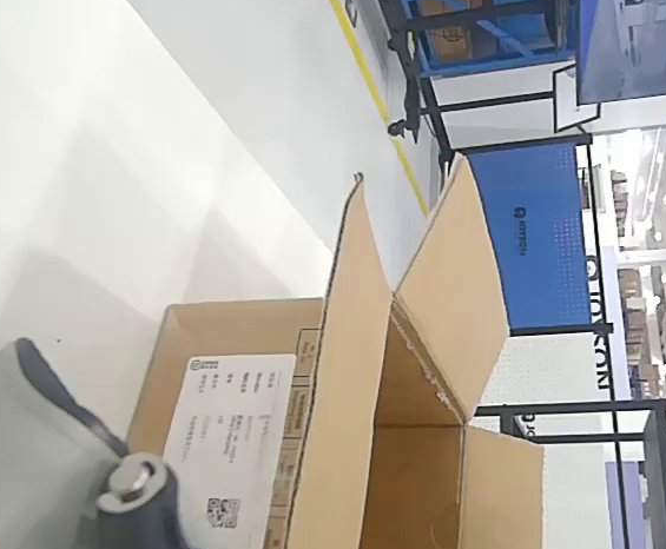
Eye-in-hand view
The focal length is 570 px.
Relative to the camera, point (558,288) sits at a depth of 341.7 cm.
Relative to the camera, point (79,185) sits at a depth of 36.1 cm.
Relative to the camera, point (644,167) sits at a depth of 523.9 cm.
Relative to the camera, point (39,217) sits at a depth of 33.5 cm.
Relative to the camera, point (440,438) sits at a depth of 58.1 cm.
